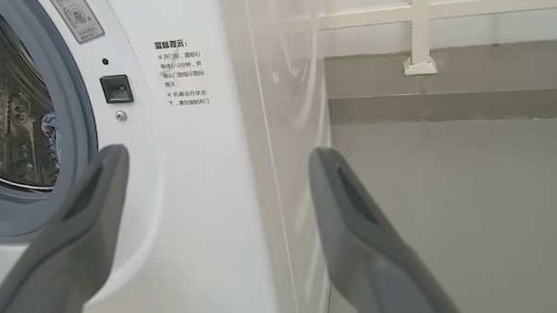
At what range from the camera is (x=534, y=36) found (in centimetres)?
110.5

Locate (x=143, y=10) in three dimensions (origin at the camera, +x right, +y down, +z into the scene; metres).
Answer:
(-0.080, -0.087, 0.257)

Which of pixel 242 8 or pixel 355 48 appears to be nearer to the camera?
pixel 242 8

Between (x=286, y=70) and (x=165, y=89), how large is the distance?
152mm

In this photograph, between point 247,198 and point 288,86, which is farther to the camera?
point 288,86

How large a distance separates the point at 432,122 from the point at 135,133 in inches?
34.23

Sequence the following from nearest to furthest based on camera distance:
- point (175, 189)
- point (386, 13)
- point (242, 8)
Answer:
point (242, 8)
point (175, 189)
point (386, 13)

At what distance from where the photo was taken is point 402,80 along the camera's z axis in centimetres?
107.8

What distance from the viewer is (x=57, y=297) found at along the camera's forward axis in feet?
0.222

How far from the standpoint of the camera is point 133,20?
261mm

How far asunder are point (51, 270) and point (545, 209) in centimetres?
87.4

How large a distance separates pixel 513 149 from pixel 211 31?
857mm

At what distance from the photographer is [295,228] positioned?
0.449 m

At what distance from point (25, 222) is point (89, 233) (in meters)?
0.400

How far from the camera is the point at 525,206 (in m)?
0.826

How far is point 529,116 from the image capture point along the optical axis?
1.039 m

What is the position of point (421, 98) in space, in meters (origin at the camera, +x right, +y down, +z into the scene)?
(0.308, -0.129, 1.039)

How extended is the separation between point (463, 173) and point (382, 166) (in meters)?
0.141

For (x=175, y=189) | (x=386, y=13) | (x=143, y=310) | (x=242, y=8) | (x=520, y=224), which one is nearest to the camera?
(x=242, y=8)

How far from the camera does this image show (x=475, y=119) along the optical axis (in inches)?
41.65

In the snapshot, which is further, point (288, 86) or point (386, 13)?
point (386, 13)

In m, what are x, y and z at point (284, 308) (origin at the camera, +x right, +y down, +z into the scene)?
(0.003, 0.122, 0.400)

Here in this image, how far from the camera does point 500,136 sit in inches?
39.60
